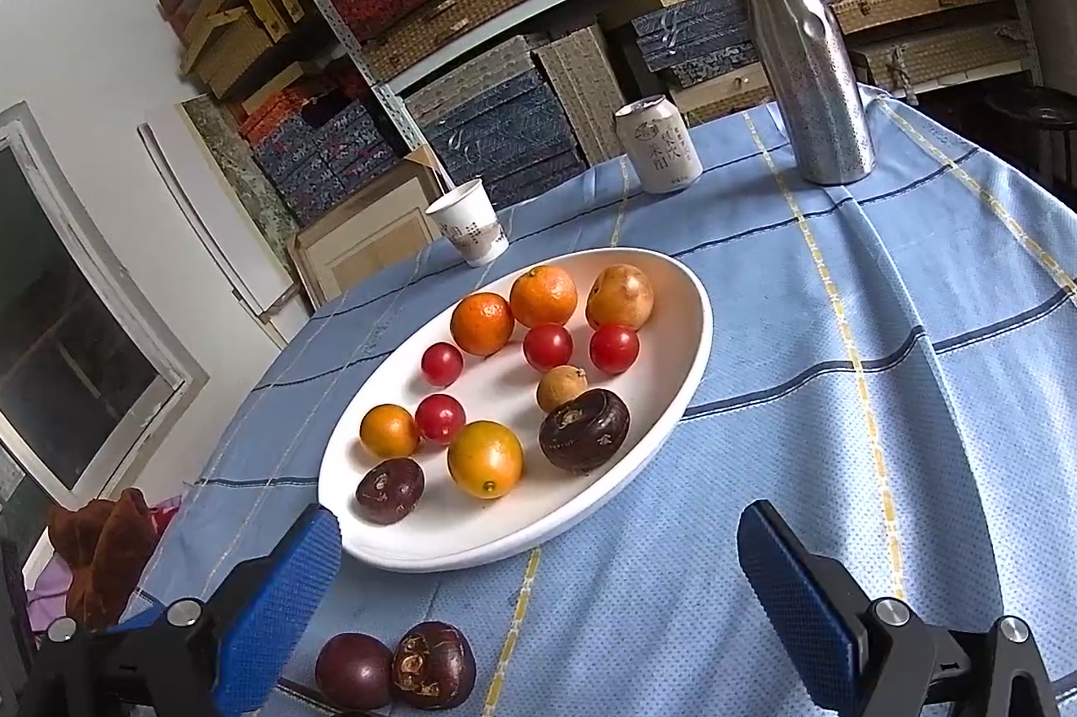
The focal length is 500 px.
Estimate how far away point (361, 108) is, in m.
1.353
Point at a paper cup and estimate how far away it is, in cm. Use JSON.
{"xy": [468, 223], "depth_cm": 52.8}
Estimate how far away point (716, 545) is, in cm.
18.0
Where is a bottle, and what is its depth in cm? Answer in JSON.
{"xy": [807, 64], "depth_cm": 28.1}
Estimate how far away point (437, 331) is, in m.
0.391
